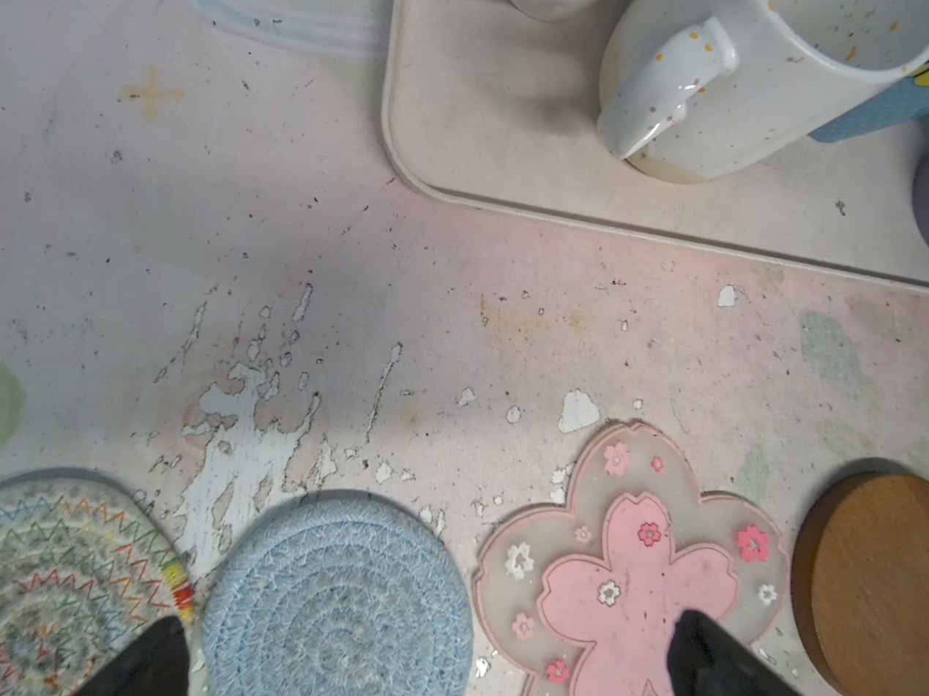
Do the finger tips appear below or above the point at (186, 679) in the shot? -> Above
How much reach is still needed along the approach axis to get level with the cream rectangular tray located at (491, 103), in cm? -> 20.1 cm
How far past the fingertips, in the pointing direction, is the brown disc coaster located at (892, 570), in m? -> 0.107 m
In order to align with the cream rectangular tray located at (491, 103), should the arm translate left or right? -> Right
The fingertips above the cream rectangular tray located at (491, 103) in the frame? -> No
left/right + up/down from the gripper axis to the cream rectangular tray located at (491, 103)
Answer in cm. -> Right: 3.4 cm, up: 7.8 cm
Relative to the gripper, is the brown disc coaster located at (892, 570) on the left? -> No
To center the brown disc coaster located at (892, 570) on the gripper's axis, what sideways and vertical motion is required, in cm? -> Right: 23.2 cm, down: 11.4 cm
